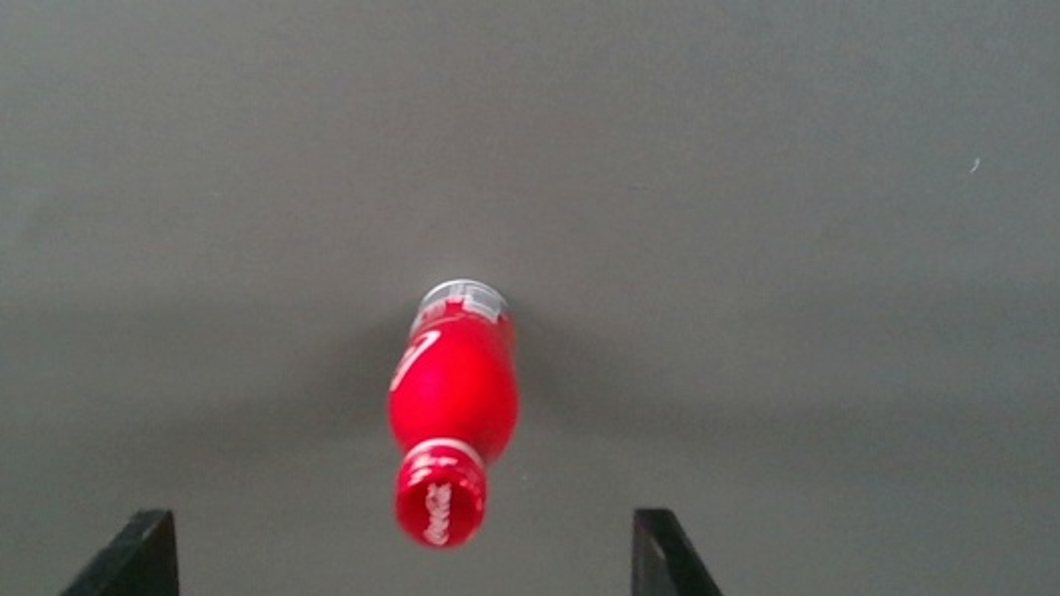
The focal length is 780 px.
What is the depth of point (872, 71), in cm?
38.2
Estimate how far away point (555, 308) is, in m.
0.415
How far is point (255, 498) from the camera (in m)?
0.446
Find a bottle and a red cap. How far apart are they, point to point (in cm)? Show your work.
Bottle: pixel (456, 396), depth: about 28.8 cm
Red cap: pixel (442, 486), depth: about 24.7 cm
Offset across the image: about 2.2 cm
Depth offset = 28.8 - 24.7 = 4.1 cm
Total distance = sqrt(offset across the image^2 + depth offset^2) = sqrt(2.2^2 + 4.1^2) = 4.7 cm
